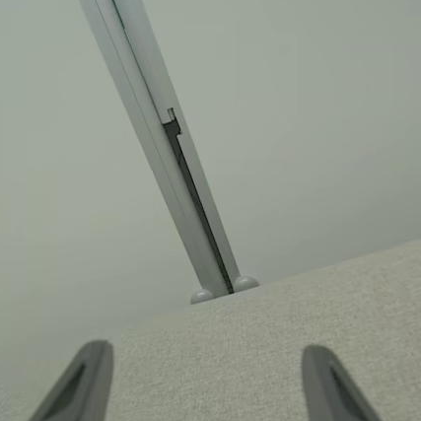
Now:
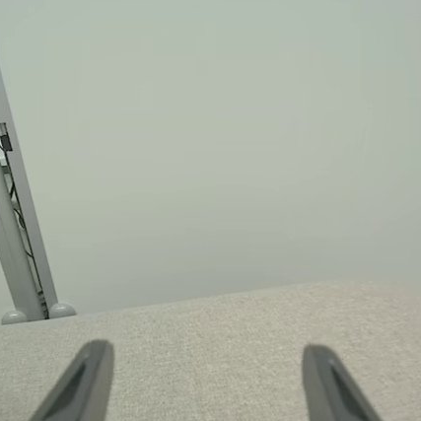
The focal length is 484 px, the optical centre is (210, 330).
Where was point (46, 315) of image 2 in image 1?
[230, 289]
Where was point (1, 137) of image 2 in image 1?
[170, 123]
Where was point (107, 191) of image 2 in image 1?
[278, 155]
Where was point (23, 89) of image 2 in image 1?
[185, 70]
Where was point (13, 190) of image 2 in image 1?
[188, 176]
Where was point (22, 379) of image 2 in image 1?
[251, 347]
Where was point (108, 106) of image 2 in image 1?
[270, 65]
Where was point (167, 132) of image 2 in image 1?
[333, 77]
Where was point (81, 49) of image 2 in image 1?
[236, 13]
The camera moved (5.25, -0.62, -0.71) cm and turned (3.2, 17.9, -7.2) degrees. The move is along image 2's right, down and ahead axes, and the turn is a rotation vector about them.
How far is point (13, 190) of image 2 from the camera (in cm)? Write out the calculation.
Same point in image 1: (188, 176)
Lens distortion: small
Without the rotation = (188, 176) rotated by (-3.2, -17.9, 7.2) degrees = (51, 186)
Disparity in x = 51 - 13 = 38 px
Pixels from centre = 51 - 210 = -159 px
Depth = (focal length * move right - pixels from centre * move ahead) / disparity = (484 * 5.25 - (-159) * (-0.71)) / 38 = (2541 - 112.89) / 38 = 2428.11 / 38 = 63.9 cm
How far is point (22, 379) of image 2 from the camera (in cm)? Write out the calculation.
Same point in image 1: (251, 347)
Lens distortion: small
Without the rotation = (251, 347) rotated by (-3.2, -17.9, 7.2) degrees = (94, 370)
Disparity in x = 94 - 22 = 72 px
Pixels from centre = 94 - 210 = -116 px
Depth = (focal length * move right - pixels from centre * move ahead) / disparity = (484 * 5.25 - (-116) * (-0.71)) / 72 = (2541 - 82.36) / 72 = 2458.64 / 72 = 34.1 cm
